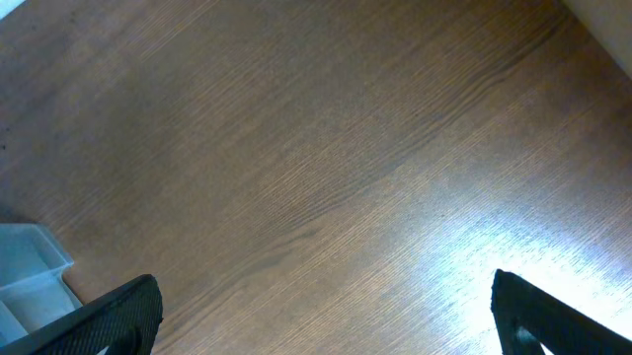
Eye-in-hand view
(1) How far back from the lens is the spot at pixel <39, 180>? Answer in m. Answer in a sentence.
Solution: The spot at pixel <39, 180> appears at a camera distance of 0.365 m.
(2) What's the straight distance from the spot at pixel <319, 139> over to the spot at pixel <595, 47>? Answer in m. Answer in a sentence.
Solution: The vector from the spot at pixel <319, 139> to the spot at pixel <595, 47> has a length of 0.321 m.
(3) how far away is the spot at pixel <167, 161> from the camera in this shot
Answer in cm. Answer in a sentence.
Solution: In camera coordinates, the spot at pixel <167, 161> has a depth of 36.1 cm.
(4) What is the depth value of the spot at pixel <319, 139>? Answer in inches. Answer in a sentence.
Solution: From the lens, the spot at pixel <319, 139> is about 14.0 in away.
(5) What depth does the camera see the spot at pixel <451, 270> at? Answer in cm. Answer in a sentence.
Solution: Looking through the camera, the spot at pixel <451, 270> is about 34.3 cm away.
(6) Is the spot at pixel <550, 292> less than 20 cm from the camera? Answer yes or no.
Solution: no
